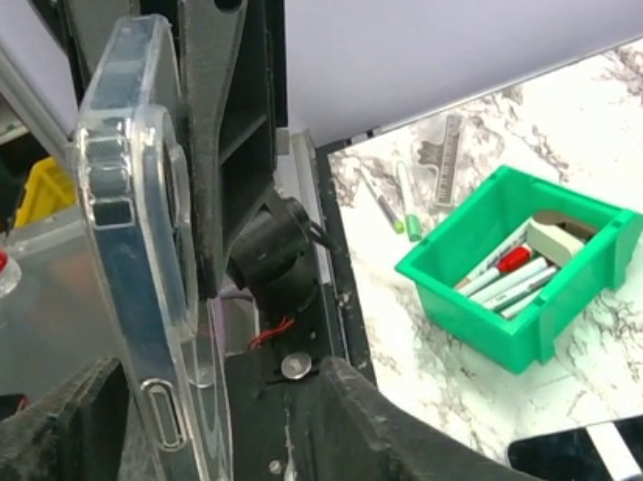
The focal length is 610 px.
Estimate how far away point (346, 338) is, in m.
0.592
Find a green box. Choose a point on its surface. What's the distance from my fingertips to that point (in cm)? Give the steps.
Where the fingertips would meet: at (220, 369), depth ≈ 14.9 cm
Green box: at (511, 195), depth ≈ 55.1 cm
Ahead = object depth - fingertip depth = 55.1 - 14.9 = 40.2 cm
Right of the fingertips ≈ 24.8 cm
Down from the fingertips ≈ -10.5 cm
Distance = sqrt(ahead^2 + right^2 + down^2) = sqrt(40.2^2 + 24.8^2 + (-10.5)^2) = 48.4 cm
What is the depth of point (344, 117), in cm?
81.3
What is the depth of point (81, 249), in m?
0.888
